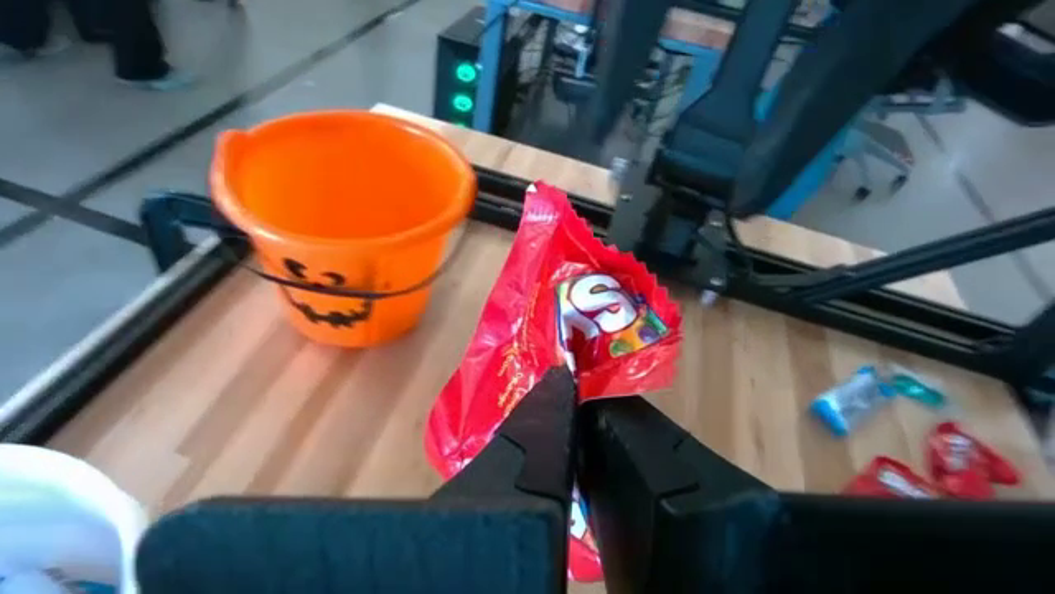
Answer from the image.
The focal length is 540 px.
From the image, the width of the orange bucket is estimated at 0.157 metres.
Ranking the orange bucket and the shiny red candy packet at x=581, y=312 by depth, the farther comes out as the orange bucket.
